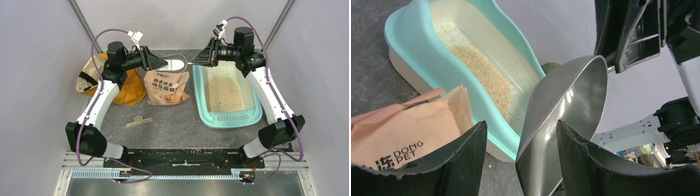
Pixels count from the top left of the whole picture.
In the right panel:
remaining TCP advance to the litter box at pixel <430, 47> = 22.8 cm
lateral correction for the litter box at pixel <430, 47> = Left by 17.0 cm
